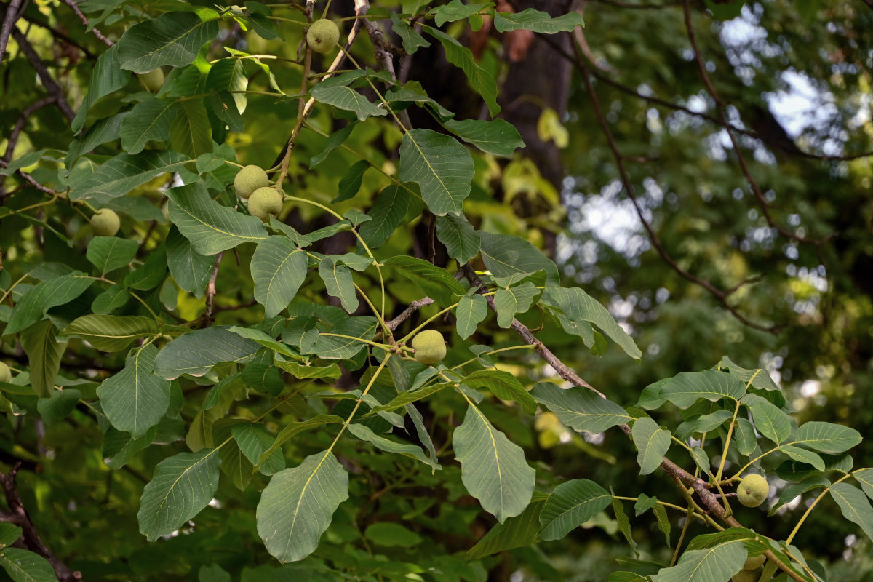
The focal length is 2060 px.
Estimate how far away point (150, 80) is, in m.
2.886
